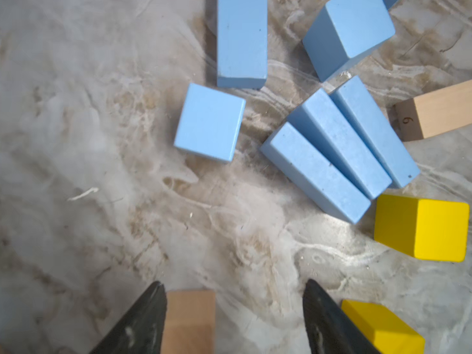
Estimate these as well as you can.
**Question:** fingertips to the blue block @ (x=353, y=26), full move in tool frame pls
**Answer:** right: 6.1 cm / up: 9.8 cm / forward: 6.7 cm

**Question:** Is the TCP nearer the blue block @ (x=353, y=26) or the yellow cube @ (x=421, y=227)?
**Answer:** yellow cube

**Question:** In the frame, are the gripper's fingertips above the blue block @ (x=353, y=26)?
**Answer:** no

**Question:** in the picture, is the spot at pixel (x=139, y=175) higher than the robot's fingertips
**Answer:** yes

